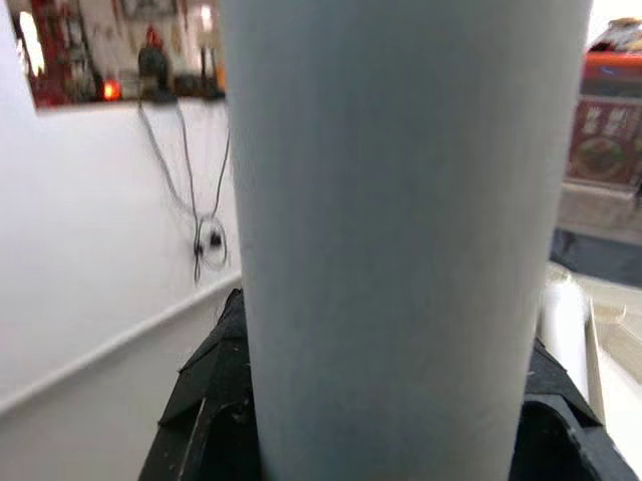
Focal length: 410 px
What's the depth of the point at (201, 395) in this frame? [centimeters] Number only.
6.2
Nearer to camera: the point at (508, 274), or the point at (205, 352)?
point at (508, 274)
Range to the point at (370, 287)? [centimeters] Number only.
5.1
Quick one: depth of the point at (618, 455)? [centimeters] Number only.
6.0
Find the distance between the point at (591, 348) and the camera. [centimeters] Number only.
37.2
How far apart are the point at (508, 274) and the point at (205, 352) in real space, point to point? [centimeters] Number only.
5.2
